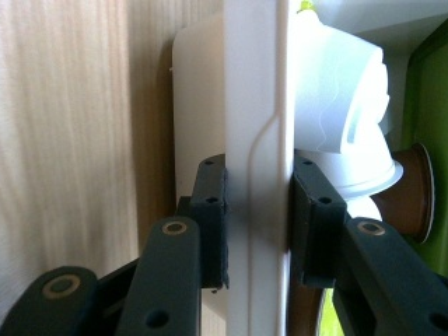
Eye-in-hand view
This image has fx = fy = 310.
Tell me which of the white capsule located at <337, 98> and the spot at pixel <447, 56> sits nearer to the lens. white capsule located at <337, 98>
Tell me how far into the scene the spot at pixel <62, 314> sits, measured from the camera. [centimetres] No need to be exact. 5
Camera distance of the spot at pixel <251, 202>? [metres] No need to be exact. 0.09
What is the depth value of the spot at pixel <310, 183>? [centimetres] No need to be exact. 8
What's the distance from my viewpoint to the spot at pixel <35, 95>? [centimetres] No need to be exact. 8
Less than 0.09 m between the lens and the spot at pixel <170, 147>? no
